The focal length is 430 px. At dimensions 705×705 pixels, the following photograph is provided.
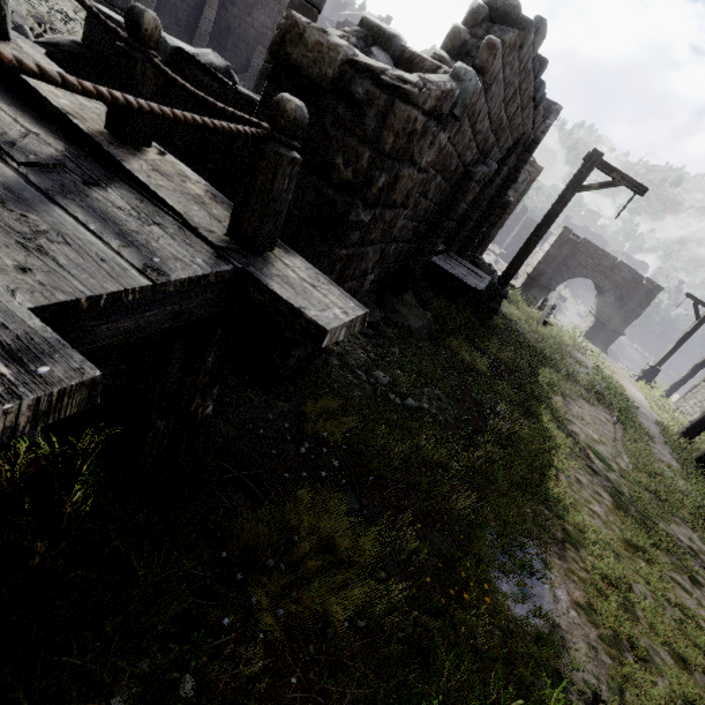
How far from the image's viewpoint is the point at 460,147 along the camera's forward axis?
696 cm

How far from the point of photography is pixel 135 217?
222 centimetres

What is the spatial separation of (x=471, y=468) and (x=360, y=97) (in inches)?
167

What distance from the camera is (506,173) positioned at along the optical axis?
1528 cm

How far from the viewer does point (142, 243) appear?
2.05 m

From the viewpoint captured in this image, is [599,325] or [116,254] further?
[599,325]

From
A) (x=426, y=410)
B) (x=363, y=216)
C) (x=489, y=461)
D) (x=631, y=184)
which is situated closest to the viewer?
(x=363, y=216)

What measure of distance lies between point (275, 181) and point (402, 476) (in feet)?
10.5

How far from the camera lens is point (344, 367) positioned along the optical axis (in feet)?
19.5

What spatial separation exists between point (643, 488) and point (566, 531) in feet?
12.0

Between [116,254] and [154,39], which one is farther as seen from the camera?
[154,39]

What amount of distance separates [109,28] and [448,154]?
5.03 meters

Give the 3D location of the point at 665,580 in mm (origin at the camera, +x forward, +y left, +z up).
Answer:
(5147, -3875, -2817)

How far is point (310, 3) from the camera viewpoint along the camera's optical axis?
21.5ft

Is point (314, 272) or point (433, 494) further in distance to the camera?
point (433, 494)

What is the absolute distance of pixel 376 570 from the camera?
11.3ft

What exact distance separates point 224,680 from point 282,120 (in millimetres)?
2974

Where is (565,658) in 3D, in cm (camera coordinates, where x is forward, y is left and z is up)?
(341, -173, -248)

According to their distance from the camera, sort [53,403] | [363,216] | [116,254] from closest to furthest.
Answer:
[53,403] < [116,254] < [363,216]

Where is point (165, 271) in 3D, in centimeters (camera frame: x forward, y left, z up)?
(195, 82, 36)

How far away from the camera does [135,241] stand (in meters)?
2.03

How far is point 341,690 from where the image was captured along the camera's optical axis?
2.64 metres

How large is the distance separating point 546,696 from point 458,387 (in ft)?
15.7
